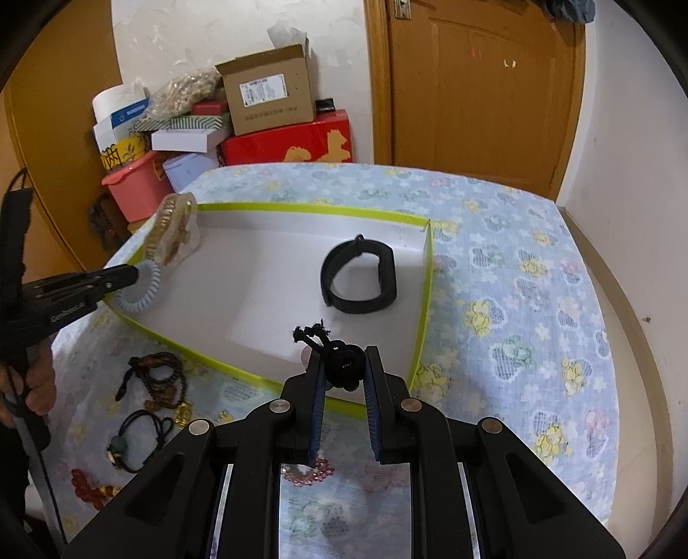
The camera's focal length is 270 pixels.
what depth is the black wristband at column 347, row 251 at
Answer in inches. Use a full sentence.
The estimated depth of the black wristband at column 347, row 251 from the camera is 8.0 in.
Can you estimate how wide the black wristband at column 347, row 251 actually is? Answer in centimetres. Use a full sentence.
A gripper closing on the black wristband at column 347, row 251 needs an opening of about 5.3 cm.
